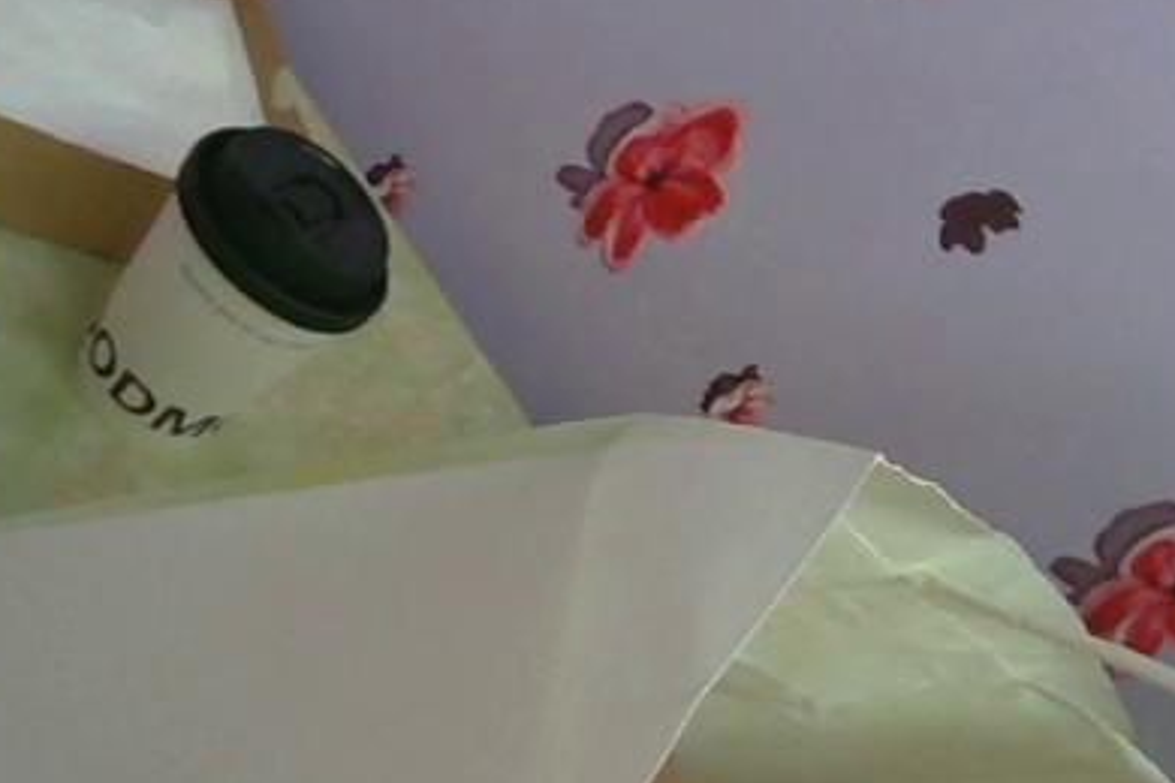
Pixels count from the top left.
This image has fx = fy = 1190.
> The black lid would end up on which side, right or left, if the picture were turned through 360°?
Left.
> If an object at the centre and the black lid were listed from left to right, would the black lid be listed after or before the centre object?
Before.
